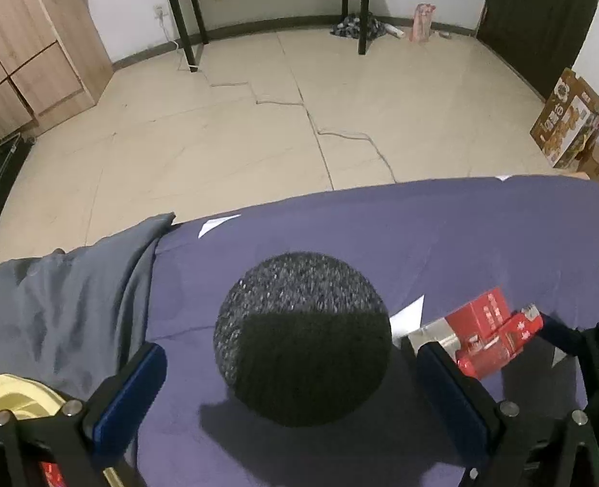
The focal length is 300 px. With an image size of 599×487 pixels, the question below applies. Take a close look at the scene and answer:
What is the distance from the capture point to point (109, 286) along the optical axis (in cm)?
20.7

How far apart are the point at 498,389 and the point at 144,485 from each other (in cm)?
28.7

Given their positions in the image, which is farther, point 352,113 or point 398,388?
point 352,113

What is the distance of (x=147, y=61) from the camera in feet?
4.421

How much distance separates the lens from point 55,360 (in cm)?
17.4

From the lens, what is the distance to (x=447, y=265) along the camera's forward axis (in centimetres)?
21.6

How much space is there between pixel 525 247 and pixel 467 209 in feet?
0.228

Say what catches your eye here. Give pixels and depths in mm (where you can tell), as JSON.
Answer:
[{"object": "red lighter", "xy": [505, 338], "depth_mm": 165}, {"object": "yellow plate", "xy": [11, 396]}, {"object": "grey cloth", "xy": [43, 309], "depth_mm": 192}, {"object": "purple bedsheet", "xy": [462, 242], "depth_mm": 225}, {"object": "red cigarette pack", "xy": [483, 317]}, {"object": "black cylinder", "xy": [303, 338]}]

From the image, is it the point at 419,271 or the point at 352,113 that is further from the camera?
the point at 352,113

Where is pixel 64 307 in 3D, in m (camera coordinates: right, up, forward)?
(-0.207, -0.054, 0.198)

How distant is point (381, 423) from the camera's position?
17.2cm

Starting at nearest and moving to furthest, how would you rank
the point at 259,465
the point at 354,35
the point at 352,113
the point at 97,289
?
the point at 259,465
the point at 97,289
the point at 352,113
the point at 354,35

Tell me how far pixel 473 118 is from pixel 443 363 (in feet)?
4.296

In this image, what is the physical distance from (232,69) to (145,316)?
134.3 centimetres

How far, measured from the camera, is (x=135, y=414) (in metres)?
0.075

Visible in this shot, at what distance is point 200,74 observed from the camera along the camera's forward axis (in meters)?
1.205

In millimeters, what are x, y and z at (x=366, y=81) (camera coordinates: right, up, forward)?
(291, 700, 1131)

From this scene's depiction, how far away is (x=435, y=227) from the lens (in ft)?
0.759
